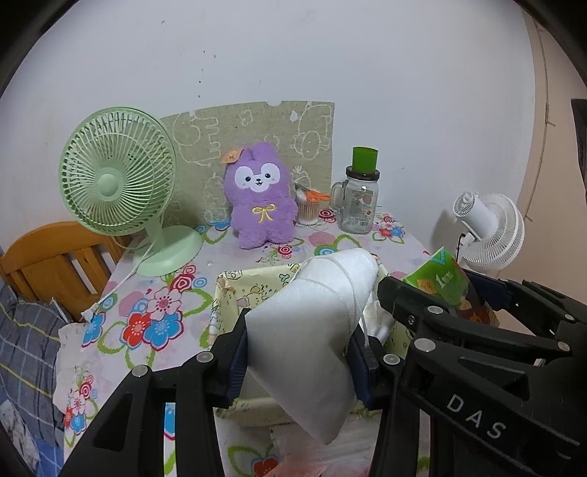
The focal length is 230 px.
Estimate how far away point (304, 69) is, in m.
0.372
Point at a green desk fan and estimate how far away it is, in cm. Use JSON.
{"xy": [119, 161], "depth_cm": 21.9}
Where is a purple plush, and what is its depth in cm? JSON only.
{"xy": [255, 181], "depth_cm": 41.9}
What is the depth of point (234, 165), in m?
0.424
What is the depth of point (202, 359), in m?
0.071
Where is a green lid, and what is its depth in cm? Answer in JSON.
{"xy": [363, 156], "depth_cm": 40.1}
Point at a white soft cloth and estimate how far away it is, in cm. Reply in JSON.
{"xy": [300, 332], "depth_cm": 8.6}
